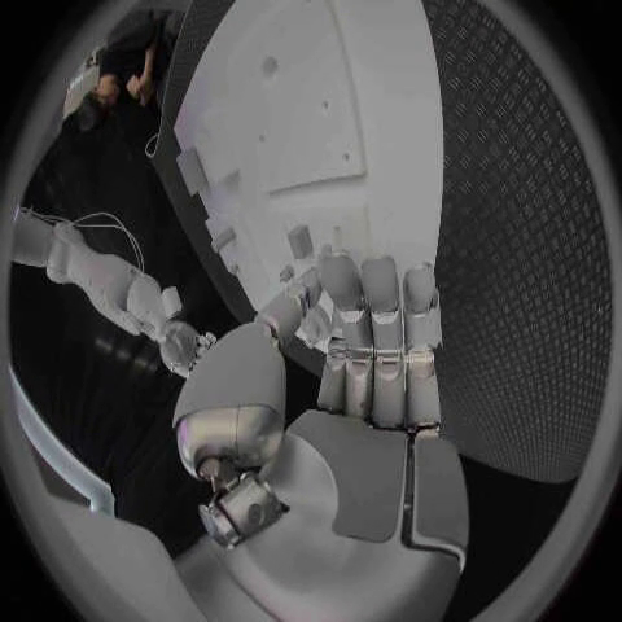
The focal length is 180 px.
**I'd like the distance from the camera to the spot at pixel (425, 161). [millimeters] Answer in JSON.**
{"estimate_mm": 76}

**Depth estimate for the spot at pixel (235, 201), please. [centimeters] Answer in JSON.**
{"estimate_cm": 21.5}

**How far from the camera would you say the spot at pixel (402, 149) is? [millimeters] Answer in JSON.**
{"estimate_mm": 81}

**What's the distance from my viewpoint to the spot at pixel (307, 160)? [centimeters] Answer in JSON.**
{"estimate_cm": 11.5}

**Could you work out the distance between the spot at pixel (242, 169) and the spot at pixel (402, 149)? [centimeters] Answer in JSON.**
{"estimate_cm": 16.9}

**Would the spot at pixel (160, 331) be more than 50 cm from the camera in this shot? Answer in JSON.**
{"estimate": false}

